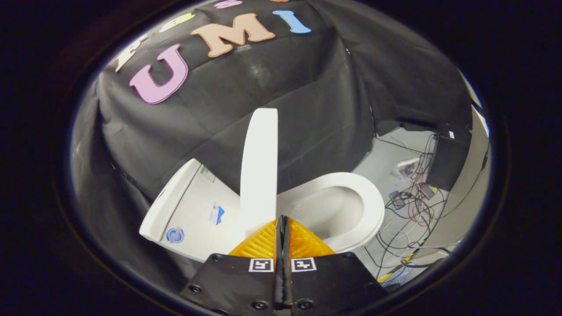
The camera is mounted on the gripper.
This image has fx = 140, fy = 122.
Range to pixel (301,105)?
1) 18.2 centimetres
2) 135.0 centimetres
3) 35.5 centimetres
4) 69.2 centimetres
4) 69.2 centimetres
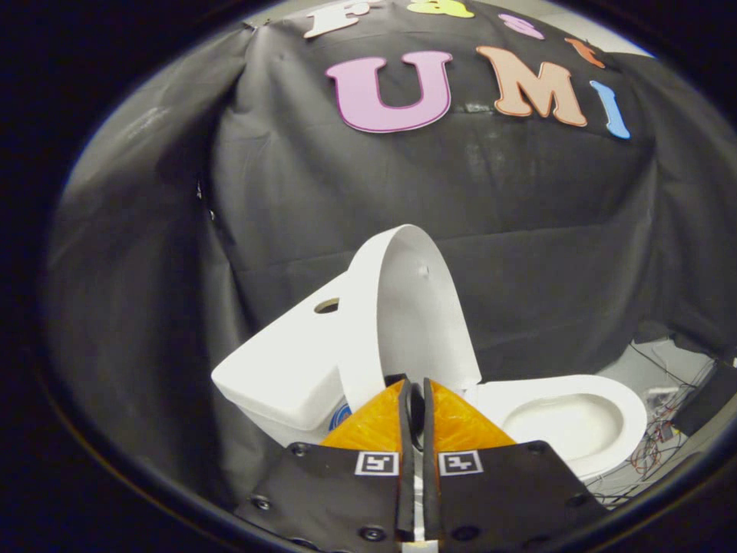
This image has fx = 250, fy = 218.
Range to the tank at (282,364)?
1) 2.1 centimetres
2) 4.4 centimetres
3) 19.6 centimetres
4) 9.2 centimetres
3) 19.6 centimetres
